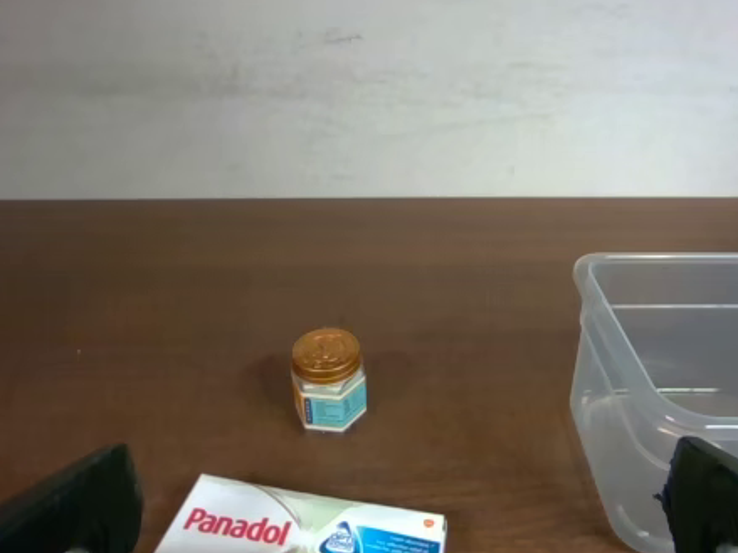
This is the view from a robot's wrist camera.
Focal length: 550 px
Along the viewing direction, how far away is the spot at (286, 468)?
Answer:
12.0 inches.
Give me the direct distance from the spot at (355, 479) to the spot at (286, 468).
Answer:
1.6 inches.
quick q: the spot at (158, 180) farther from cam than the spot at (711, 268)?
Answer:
Yes.
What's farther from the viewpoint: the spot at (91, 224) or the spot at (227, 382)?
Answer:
The spot at (91, 224).
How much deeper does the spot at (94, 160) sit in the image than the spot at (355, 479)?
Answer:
12.9 inches.
